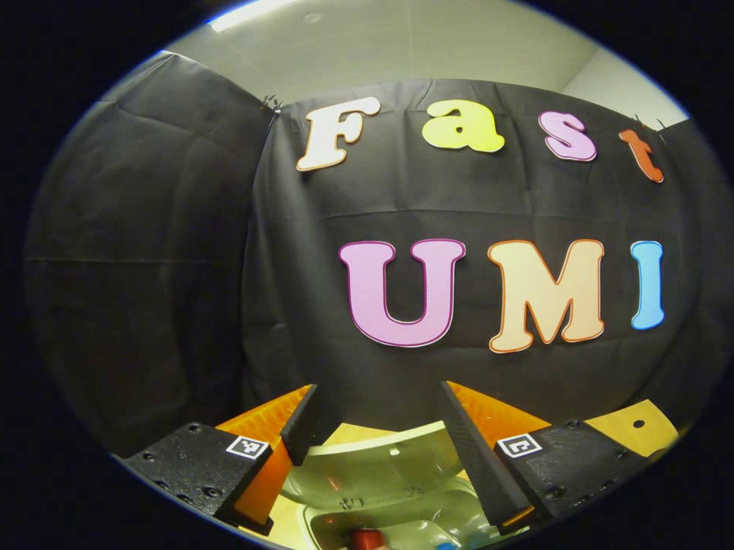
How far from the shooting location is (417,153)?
547 millimetres

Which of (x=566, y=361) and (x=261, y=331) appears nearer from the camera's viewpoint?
(x=566, y=361)

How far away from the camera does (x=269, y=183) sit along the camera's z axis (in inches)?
25.99

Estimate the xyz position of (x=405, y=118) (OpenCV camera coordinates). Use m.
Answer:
(0.103, -0.521, 0.559)

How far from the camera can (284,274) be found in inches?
25.16

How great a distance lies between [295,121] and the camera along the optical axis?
66.4 cm

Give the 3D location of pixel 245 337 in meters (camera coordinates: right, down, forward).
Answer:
(-0.381, 0.216, 0.660)

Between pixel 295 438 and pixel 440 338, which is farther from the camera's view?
pixel 440 338

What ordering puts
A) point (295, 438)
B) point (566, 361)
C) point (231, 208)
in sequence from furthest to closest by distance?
1. point (231, 208)
2. point (566, 361)
3. point (295, 438)

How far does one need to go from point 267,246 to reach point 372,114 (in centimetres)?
55.3

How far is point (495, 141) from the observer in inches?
19.13

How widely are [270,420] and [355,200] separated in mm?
576

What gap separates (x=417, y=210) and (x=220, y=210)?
20.31 inches

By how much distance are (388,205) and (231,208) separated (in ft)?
1.437

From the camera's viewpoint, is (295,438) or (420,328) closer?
(295,438)

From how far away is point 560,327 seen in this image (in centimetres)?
43.7

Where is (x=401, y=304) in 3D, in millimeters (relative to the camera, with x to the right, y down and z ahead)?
(78, 77, 547)

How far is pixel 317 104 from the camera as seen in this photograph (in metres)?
0.649

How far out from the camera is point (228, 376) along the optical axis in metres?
0.569

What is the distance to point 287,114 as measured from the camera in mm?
674

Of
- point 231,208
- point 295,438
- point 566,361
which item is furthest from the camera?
point 231,208

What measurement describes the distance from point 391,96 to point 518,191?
0.531 meters

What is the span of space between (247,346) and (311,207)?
20.21 inches
